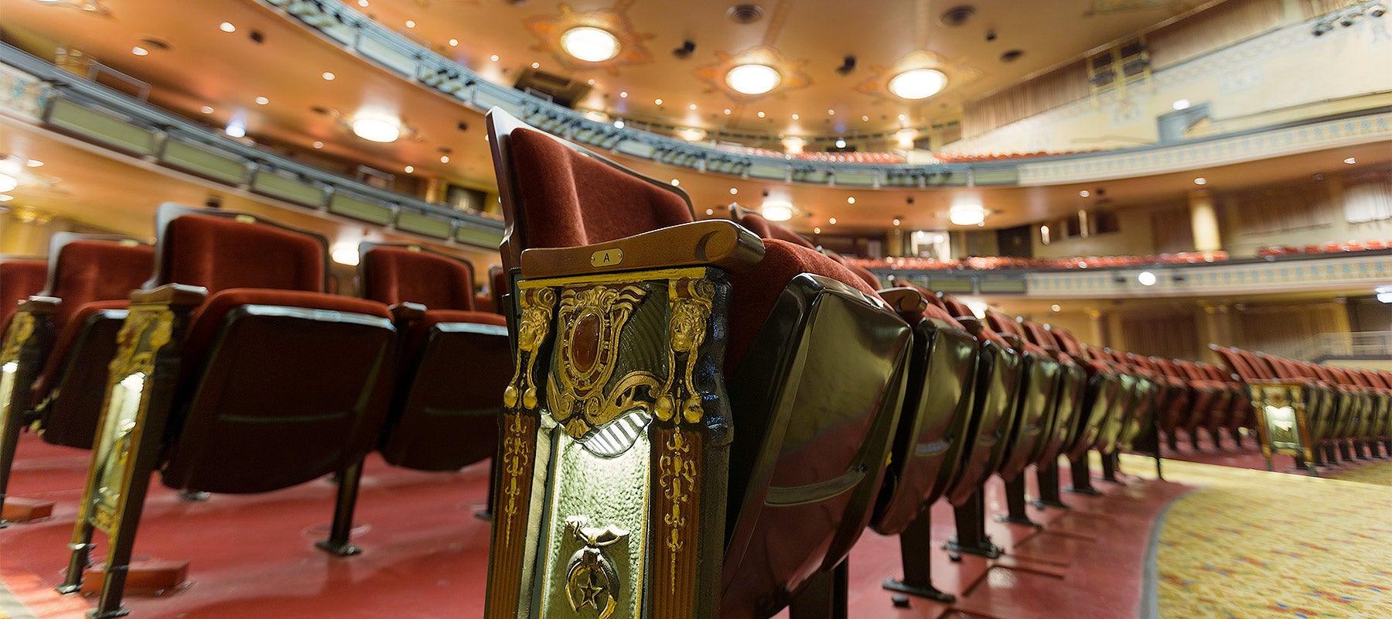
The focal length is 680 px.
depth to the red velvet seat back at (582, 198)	1.281 metres
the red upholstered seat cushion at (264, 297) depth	1.477 metres
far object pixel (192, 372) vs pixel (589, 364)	pixel (192, 372)
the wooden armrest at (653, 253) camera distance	0.925 metres
